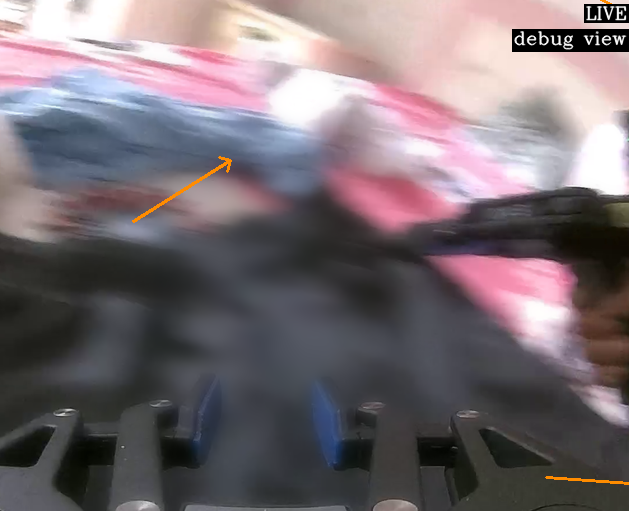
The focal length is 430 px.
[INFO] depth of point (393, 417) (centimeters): 9
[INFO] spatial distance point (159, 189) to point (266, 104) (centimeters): 36
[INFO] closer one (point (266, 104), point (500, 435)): point (500, 435)
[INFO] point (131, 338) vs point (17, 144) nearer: point (131, 338)
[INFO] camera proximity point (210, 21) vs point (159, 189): point (159, 189)
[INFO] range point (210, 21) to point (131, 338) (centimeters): 165
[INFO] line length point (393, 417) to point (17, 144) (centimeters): 32
